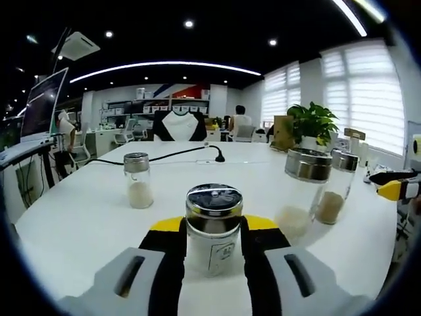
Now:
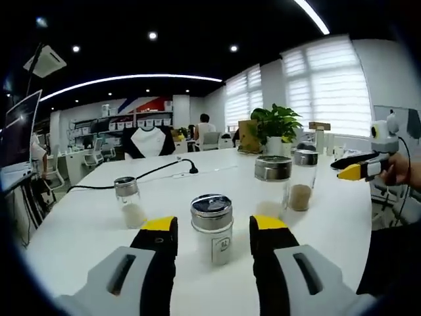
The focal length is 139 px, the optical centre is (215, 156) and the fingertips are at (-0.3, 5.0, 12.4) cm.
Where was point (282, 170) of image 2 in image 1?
[320, 168]
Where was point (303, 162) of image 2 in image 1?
[341, 165]
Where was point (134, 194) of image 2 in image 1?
[144, 171]
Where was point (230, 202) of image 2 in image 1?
[240, 198]
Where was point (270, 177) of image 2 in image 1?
[303, 174]
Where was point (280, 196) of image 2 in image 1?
[309, 202]
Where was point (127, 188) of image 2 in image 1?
[137, 164]
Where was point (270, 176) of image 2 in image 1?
[303, 173]
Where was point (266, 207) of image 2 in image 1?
[290, 214]
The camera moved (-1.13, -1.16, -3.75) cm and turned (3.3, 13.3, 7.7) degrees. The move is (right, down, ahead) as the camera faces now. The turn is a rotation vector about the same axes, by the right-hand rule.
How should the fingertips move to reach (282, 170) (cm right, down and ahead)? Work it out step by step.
In image 1: (320, 168)
Lens distortion: too large to triangulate
Depth by eye: about 15.8 cm
Right of the camera: about 8.4 cm
Down from the camera: about 1.8 cm
Offset = (right, down, depth) - fingertips = (8.4, 1.8, 15.8) - (-0.3, 5.0, 12.4) = (8.7, -3.2, 3.4) cm
Between the fingers? no
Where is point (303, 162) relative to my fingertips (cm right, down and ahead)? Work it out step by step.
In image 1: (341, 165)
Lens distortion: too large to triangulate
Depth by eye: about 21.7 cm
Right of the camera: about 16.3 cm
Down from the camera: about 1.1 cm
Offset = (right, down, depth) - fingertips = (16.3, 1.1, 21.7) - (-0.3, 5.0, 12.4) = (16.6, -3.9, 9.3) cm
Between the fingers? no
